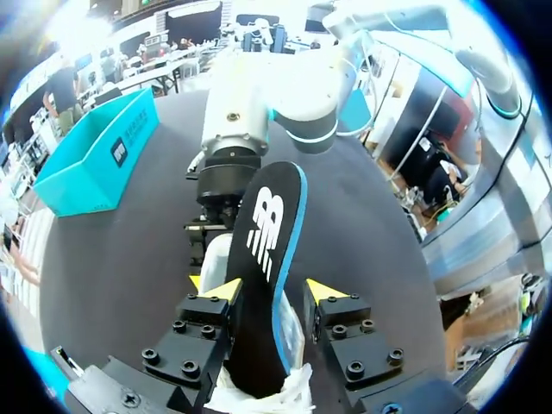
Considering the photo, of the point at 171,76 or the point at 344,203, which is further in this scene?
the point at 171,76

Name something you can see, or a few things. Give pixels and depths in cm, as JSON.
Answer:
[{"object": "insole", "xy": [266, 259], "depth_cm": 10.5}]

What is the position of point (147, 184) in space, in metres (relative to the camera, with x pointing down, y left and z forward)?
(-0.059, 0.276, 0.326)

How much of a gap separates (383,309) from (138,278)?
1.328ft

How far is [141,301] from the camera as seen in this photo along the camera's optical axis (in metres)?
0.200

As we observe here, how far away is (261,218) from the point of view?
0.383 ft

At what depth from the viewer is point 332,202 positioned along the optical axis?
34.8cm

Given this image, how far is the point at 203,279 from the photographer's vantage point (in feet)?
0.537

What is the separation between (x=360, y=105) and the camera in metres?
0.816

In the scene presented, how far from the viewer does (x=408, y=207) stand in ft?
4.711

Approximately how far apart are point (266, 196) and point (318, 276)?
0.194 m

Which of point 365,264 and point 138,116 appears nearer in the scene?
point 365,264

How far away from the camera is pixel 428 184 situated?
4.450 ft

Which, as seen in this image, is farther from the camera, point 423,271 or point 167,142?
point 167,142

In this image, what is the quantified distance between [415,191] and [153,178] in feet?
6.453

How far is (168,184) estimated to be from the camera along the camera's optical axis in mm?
331

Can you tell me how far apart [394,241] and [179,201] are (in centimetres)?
43.0

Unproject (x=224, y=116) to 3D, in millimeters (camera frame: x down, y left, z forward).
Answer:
(-123, 64, 207)
